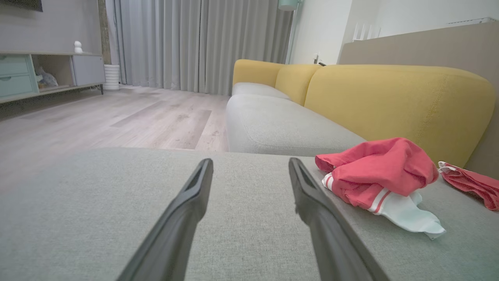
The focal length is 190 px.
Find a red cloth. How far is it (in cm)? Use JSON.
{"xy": [388, 164], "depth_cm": 26.1}
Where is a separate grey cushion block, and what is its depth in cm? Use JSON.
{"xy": [274, 127], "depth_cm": 74.6}
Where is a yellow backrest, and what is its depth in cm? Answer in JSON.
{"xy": [423, 104], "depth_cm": 63.8}
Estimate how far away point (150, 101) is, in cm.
237.1
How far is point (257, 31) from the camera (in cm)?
319.8
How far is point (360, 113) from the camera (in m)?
0.938
